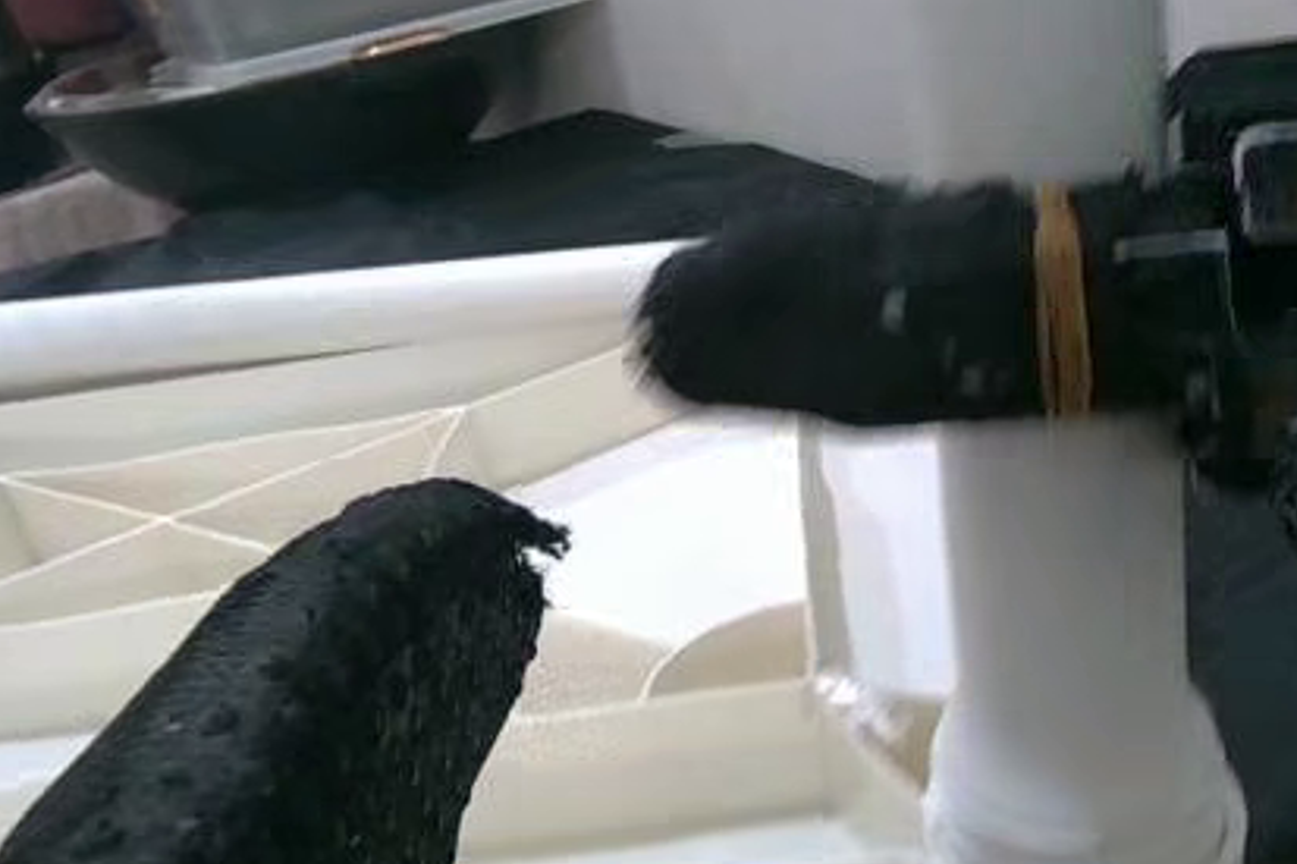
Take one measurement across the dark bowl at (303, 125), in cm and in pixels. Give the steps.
Actual size ≈ 24.9 cm
Edge pixels: (59, 138), (482, 117)
Size in pixels = √((482 − 59)² + (138 − 117)²) = 424 px
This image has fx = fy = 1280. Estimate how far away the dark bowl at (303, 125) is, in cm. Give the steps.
Depth = focal length × actual size ÷ size in pixels = 1280 × 24.9 ÷ 424 = 75.2 cm
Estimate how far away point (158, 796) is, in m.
0.06
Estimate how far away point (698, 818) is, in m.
0.23
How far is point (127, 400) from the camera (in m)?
0.45
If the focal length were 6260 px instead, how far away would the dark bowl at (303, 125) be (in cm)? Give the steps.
Depth = focal length × actual size ÷ size in pixels = 6260 × 24.9 ÷ 424 = 367.6 cm
